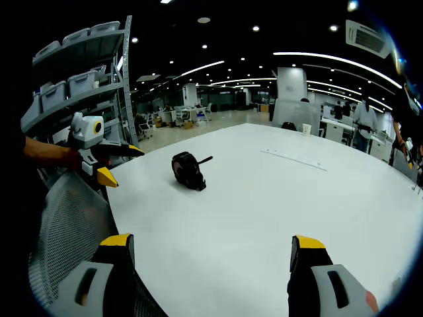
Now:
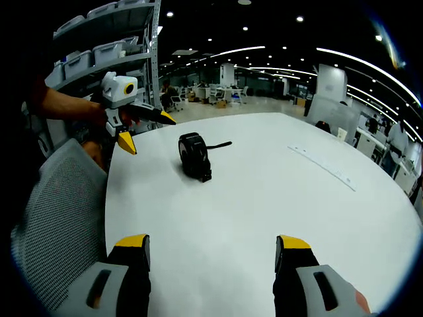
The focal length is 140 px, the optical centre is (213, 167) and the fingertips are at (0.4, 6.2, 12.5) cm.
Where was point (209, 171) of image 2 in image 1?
[203, 181]
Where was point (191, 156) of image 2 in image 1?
[186, 171]
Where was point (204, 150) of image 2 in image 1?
[196, 164]
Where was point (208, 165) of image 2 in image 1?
[201, 176]
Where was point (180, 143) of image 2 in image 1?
[174, 162]
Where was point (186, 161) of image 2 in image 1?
[181, 176]
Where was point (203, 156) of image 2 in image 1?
[196, 169]
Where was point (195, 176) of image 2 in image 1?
[192, 187]
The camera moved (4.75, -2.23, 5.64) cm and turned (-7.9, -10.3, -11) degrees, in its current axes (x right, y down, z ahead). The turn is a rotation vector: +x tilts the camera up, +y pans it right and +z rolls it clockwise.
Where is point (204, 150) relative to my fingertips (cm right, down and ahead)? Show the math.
In image 1: (196, 164)
Lens distortion: small
Corrected for the turn = (196, 164) rotated by (7.9, 10.3, 11) degrees = (224, 144)
Shift in x = 224 − 204 = 20 px
Pixels from centre = 224 − 213 = 11 px
Depth = (focal length × move right − pixels from centre × move ahead) / shift = (140 × 4.75 − 11 × 5.64) / 20 = (665 − 62.04) / 20 = 602.96 / 20 = 30.1 cm
Right of the camera ≈ -2.0 cm
Down from the camera ≈ -3.8 cm
Offset = (right, down, depth) − fingertips = (-2.0, -3.8, 30.1) − (0.4, 6.2, 12.5) = (-2.4, -10.0, 17.6) cm
Would closing now pinch that exact spot? no
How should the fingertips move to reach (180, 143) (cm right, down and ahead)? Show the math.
In image 1: (174, 162)
Lens distortion: small
Corrected for the turn = (174, 162) rotated by (7.9, 10.3, 11) degrees = (203, 138)
Shift in x = 203 − 180 = 23 px
Pixels from centre = 203 − 213 = -10 px
Depth = (focal length × move right − pixels from centre × move ahead) / shift = (140 × 4.75 − (-10) × 5.64) / 23 = (665 − (-56.4)) / 23 = 721.4 / 23 = 31.4 cm
Right of the camera ≈ -7.6 cm
Down from the camera ≈ -5.6 cm
Offset = (right, down, depth) − fingertips = (-7.6, -5.6, 31.4) − (0.4, 6.2, 12.5) = (-8.0, -11.8, 18.9) cm
Would closing now pinch that exact spot? no
